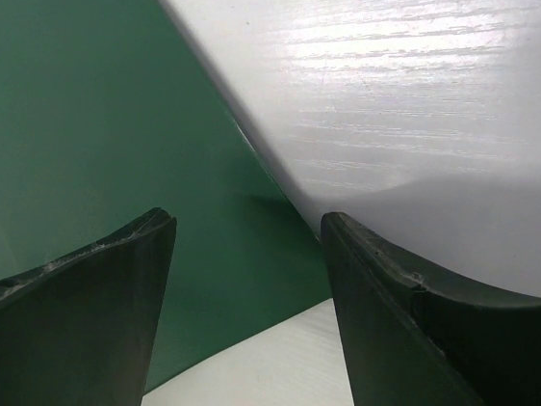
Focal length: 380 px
side-to-side offset of the green placemat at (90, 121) from fingertips
In millimeters, please.
96 left
How far ahead, along the approach direction, is the green placemat from the gripper fingers? In millimeters, please. Number only.
82
